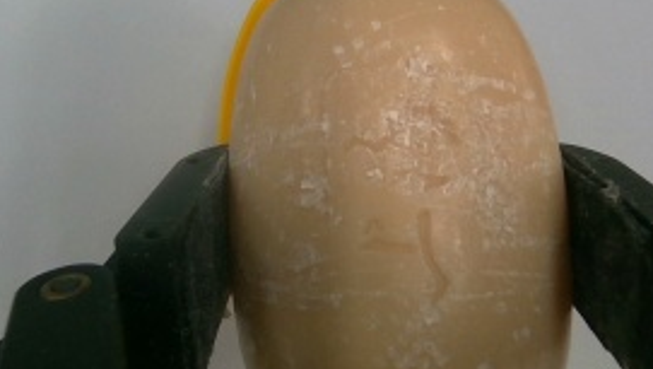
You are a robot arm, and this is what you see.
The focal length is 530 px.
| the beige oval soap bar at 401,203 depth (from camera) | 6.5 centimetres |
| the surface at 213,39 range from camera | 18.6 centimetres |
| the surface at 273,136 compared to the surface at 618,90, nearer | the surface at 273,136 |
